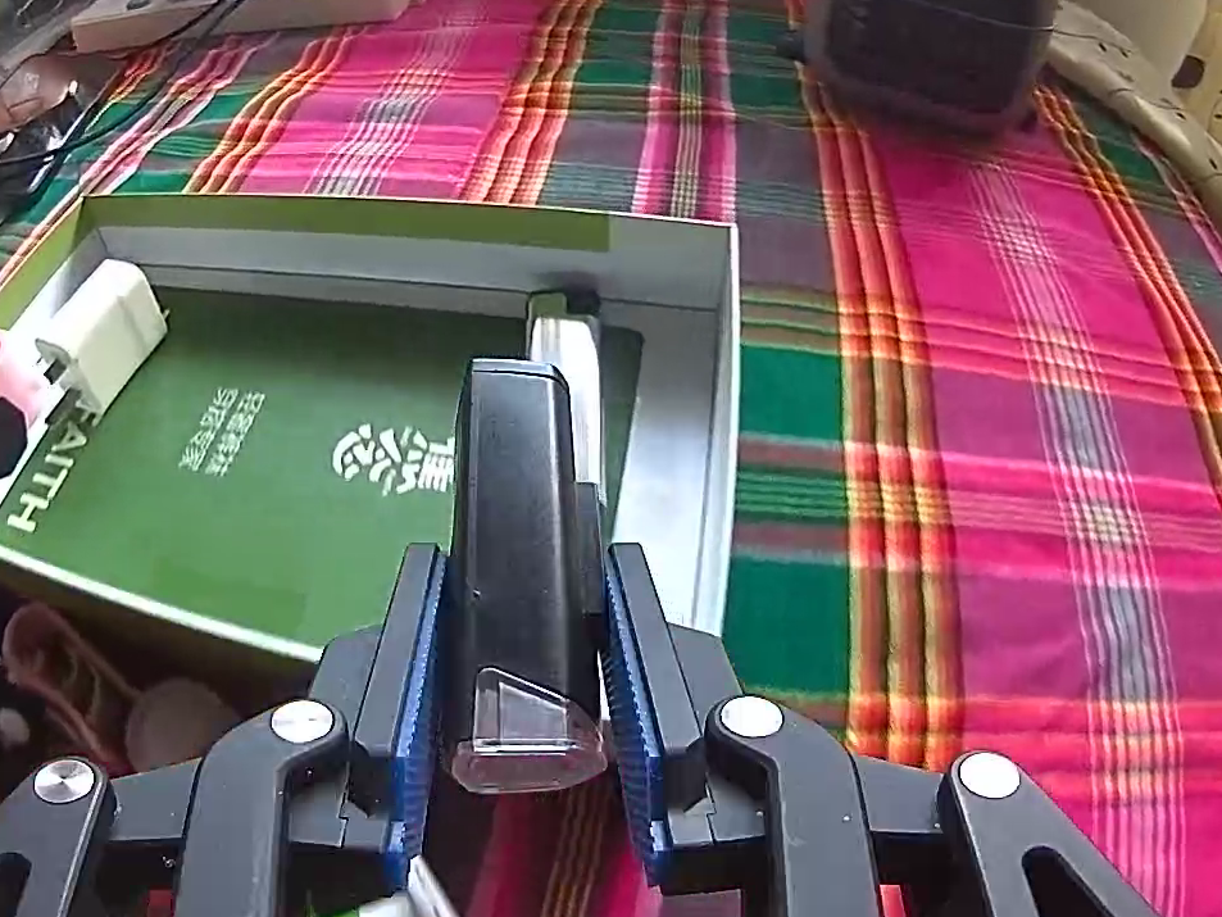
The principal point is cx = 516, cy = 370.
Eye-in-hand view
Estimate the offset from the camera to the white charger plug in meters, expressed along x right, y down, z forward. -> -0.129, -0.016, 0.226
